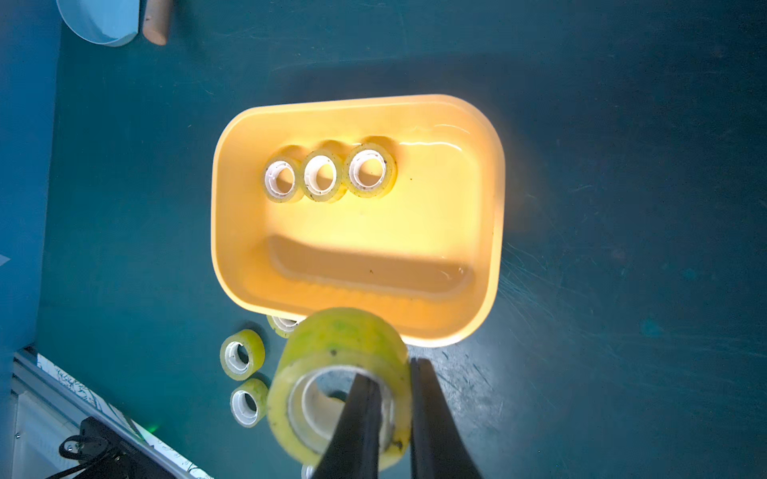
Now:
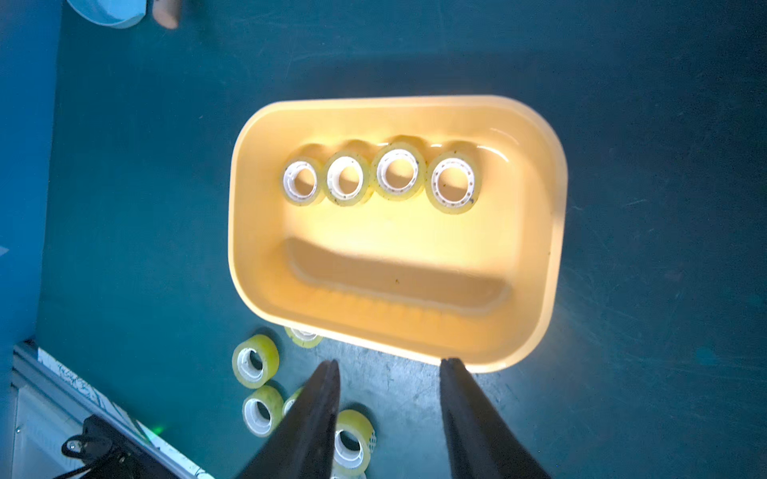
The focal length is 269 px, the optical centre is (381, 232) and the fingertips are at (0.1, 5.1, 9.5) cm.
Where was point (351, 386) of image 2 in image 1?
[332, 375]
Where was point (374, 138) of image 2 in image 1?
[347, 138]
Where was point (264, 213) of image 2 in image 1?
[247, 211]
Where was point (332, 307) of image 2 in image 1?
[310, 297]
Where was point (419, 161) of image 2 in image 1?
[387, 160]
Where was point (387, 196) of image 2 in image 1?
[358, 194]
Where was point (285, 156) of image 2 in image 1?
[266, 157]
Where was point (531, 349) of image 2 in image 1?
[480, 321]
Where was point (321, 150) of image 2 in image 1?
[300, 151]
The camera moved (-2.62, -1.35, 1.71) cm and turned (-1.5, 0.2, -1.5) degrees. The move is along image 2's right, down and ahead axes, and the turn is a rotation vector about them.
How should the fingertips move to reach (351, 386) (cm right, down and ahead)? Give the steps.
In image 1: (332, 375)
Lens distortion: small
Corrected for the turn = (332, 375) rotated by (1.5, -0.2, 1.5) degrees = (328, 365)
Disparity in x = 328 - 351 = -23 px
Pixels from centre = 328 - 381 = -53 px
Depth = (focal length · move right - pixels from centre · move ahead) / disparity = (269 · (-2.62) - (-53) · 1.71) / (-23) = (-704.78 - (-90.63)) / (-23) = -614.15 / (-23) = 26.7 cm
Right of the camera ≈ -3.0 cm
Down from the camera ≈ 14.4 cm
From the fingertips = (right, down, depth) - fingertips = (-3.0, 14.4, 26.7) - (0.1, 5.1, 9.5) = (-3.1, 9.3, 17.2) cm
If I closed now, would that point be between the fingertips? no
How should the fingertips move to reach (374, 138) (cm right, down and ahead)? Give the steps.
In image 1: (347, 138)
Lens distortion: small
Corrected for the turn = (347, 138) rotated by (1.5, -0.2, 1.5) degrees = (348, 129)
Disparity in x = 348 - 374 = -26 px
Pixels from centre = 348 - 381 = -33 px
Depth = (focal length · move right - pixels from centre · move ahead) / disparity = (269 · (-2.62) - (-33) · 1.71) / (-26) = (-704.78 - (-56.43)) / (-26) = -648.35 / (-26) = 24.9 cm
Right of the camera ≈ -0.6 cm
Down from the camera ≈ -8.1 cm
From the fingertips = (right, down, depth) - fingertips = (-0.6, -8.1, 24.9) - (0.1, 5.1, 9.5) = (-0.7, -13.2, 15.4) cm
If I closed now, would that point be between the fingertips? no
